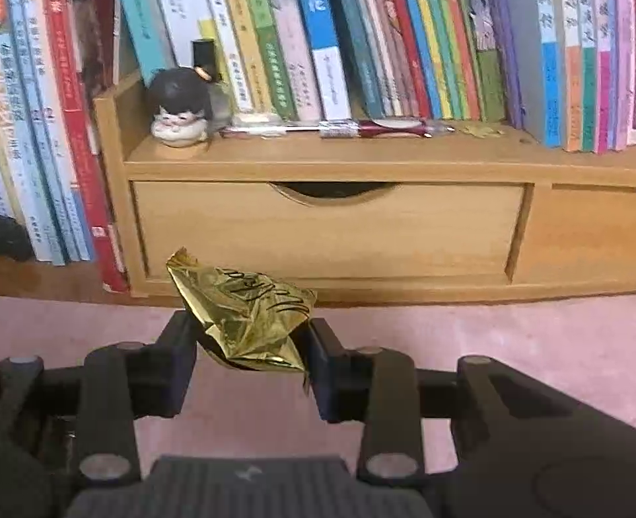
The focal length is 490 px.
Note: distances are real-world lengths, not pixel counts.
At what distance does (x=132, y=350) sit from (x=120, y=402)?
0.022m

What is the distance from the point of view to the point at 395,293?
0.969ft

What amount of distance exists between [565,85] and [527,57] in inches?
1.12

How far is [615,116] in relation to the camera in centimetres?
26.3

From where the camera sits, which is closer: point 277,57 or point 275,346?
point 275,346

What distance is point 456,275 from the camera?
298mm

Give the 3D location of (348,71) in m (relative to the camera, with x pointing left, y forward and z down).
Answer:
(-0.021, 0.295, -0.118)

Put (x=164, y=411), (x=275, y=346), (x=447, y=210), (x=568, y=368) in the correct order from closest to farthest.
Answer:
(x=164, y=411) < (x=275, y=346) < (x=568, y=368) < (x=447, y=210)

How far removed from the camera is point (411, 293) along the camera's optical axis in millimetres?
295

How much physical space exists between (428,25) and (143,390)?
27.6 centimetres

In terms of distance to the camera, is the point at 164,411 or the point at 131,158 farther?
the point at 131,158

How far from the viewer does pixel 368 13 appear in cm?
27.2

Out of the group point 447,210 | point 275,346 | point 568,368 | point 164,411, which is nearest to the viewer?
point 164,411

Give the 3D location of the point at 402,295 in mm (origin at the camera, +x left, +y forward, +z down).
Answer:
(-52, 295, 23)

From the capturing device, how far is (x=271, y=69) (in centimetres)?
28.4

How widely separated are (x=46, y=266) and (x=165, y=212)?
128 mm

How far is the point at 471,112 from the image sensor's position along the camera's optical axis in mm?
309

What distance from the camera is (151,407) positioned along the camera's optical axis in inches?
3.46

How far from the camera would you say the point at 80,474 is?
0.172ft

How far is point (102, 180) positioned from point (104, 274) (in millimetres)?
67

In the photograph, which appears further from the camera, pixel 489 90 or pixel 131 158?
pixel 489 90

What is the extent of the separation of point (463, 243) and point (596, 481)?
0.796ft

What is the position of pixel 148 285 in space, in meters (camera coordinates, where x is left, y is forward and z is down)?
(0.106, 0.294, 0.018)
